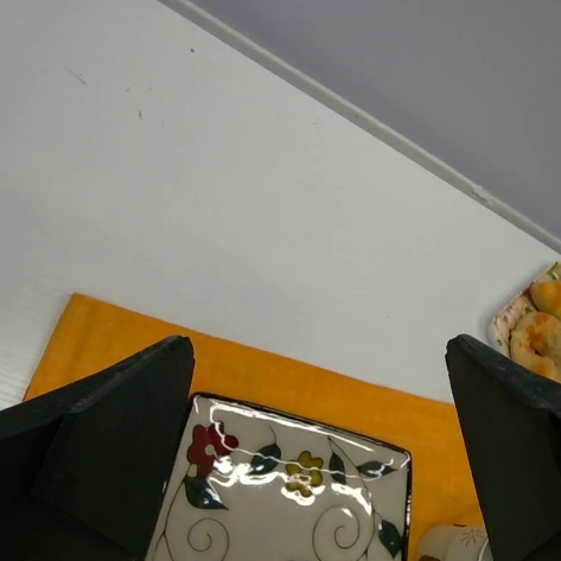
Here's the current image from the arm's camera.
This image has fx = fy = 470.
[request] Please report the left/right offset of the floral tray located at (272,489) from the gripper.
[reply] I'd say 4.5 centimetres to the left.
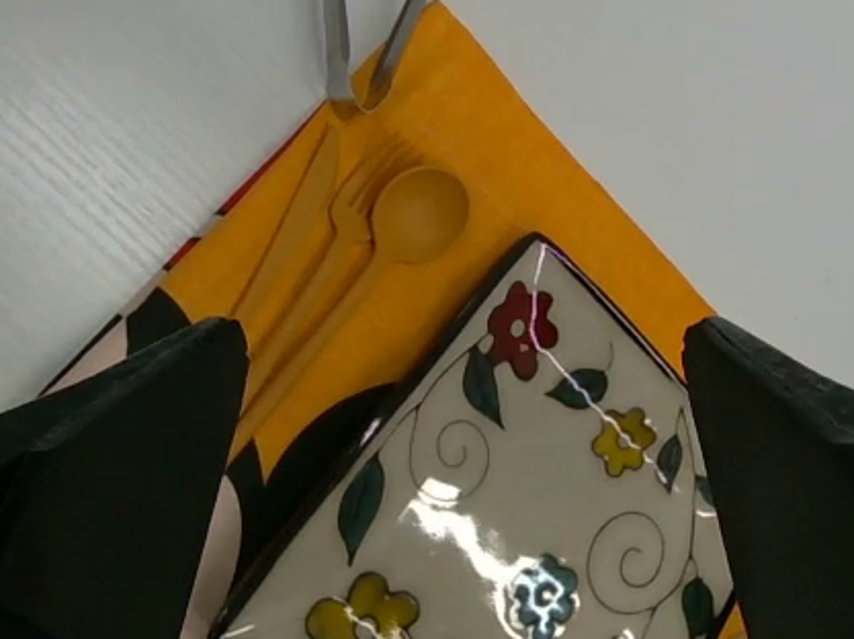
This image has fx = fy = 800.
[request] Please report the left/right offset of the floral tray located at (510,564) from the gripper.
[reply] I'd say 1.3 centimetres to the right.
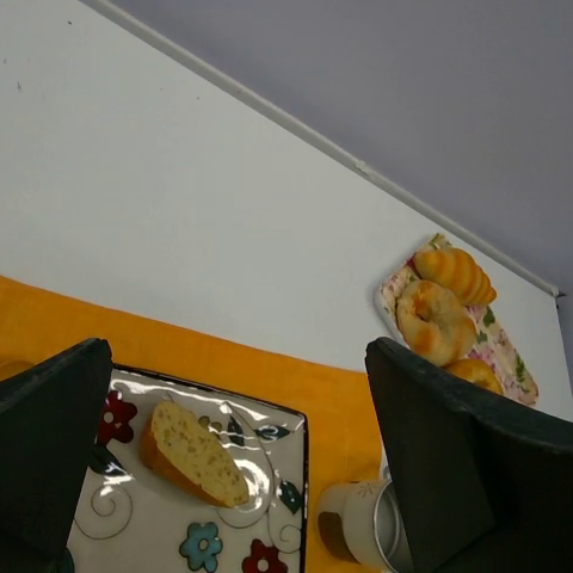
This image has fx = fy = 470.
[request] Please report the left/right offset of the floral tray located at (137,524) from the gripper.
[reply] I'd say 7.9 centimetres to the left.
